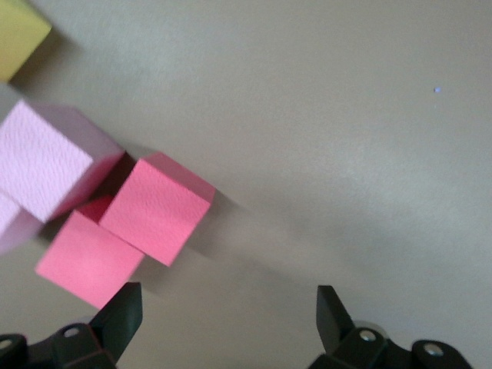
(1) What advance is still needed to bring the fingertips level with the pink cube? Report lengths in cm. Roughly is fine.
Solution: 5
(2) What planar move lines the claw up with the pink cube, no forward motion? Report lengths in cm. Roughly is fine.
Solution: left by 13, up by 8
